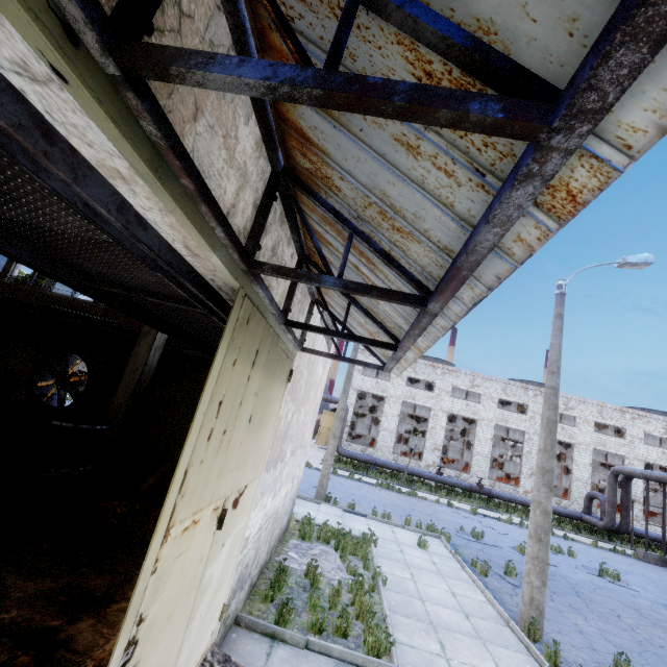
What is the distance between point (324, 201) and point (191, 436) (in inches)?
77.7

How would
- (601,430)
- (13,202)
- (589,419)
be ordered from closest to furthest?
(13,202), (589,419), (601,430)

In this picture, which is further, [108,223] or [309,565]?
[309,565]

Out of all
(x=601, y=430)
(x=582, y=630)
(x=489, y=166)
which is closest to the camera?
(x=489, y=166)

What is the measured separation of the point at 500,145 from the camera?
1183 mm

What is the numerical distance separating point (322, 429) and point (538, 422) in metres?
21.7

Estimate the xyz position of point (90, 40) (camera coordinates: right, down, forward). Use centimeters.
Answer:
(-73, -88, 100)

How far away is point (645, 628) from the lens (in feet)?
31.8

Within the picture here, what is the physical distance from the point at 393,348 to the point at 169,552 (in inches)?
106

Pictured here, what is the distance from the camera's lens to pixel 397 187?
1797 millimetres

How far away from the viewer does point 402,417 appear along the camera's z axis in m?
50.3

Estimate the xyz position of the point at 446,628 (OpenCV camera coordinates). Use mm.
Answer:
(2340, 6115, 6902)

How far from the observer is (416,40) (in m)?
1.07

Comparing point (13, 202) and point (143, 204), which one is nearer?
point (143, 204)

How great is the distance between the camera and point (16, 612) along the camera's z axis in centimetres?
399

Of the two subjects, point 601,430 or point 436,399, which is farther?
point 601,430

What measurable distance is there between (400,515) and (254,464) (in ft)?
46.3

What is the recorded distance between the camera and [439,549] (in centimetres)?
1209

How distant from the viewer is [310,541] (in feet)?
31.3

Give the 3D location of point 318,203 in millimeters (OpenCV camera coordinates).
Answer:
(-116, -998, 2566)

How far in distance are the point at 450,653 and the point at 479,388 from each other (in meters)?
29.7

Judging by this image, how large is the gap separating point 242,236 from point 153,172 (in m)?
1.01

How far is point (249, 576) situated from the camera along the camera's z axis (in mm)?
5809
